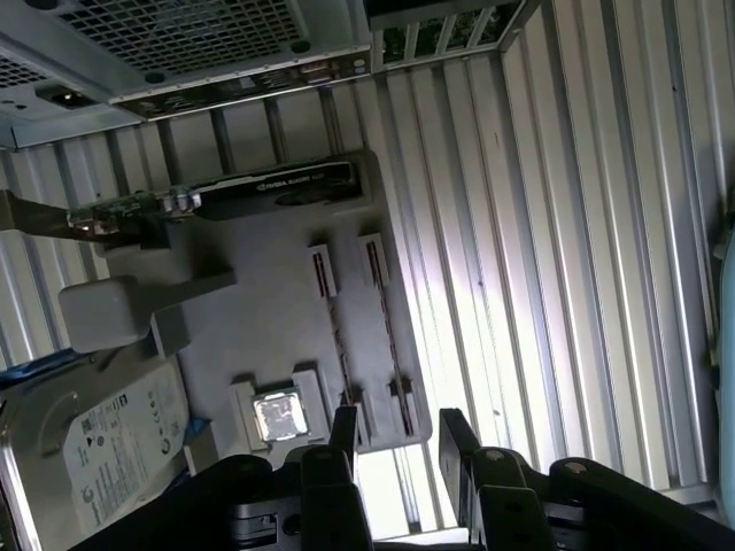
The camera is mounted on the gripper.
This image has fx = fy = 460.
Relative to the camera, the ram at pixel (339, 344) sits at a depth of 13 inches.
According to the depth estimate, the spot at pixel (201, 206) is 10 inches from the camera.
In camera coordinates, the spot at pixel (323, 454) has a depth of 4 inches.
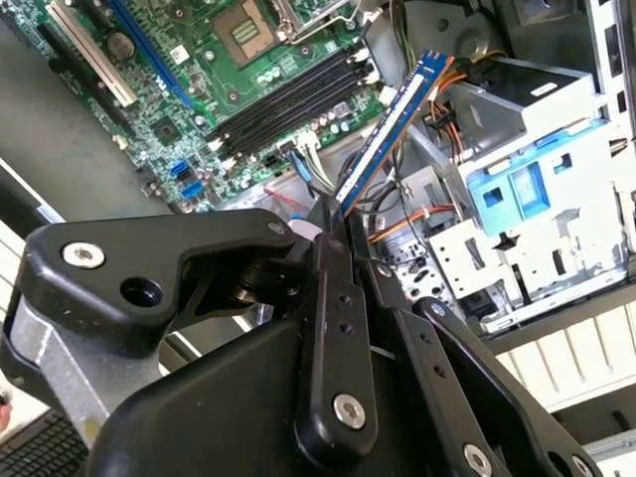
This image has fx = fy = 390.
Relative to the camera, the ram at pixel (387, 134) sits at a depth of 6 inches.
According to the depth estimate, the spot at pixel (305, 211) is 16 inches from the camera.
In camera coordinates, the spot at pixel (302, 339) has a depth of 3 inches.
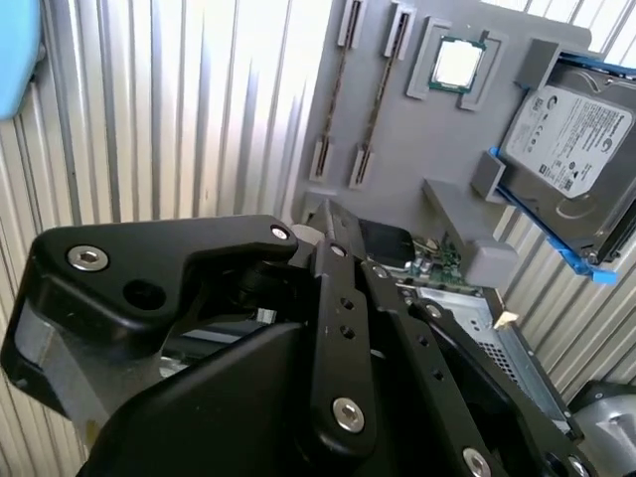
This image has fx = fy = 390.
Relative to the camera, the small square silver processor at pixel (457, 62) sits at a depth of 12 inches.
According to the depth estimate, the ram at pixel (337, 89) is 12 inches from the camera.
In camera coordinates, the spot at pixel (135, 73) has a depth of 13 inches.
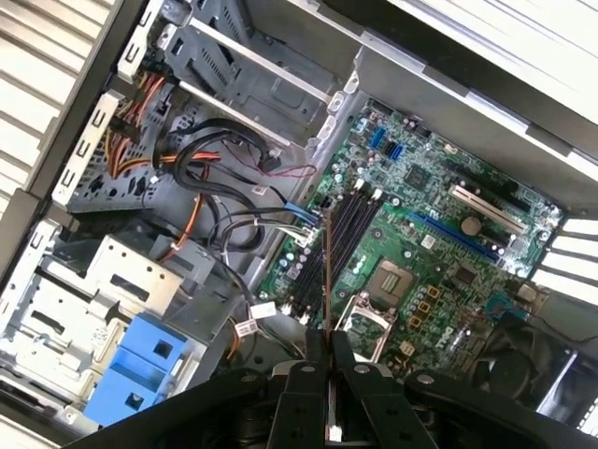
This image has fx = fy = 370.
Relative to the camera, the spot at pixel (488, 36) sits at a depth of 15 inches.
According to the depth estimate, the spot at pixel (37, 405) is 10 inches from the camera.
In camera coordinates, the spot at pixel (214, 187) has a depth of 13 inches.
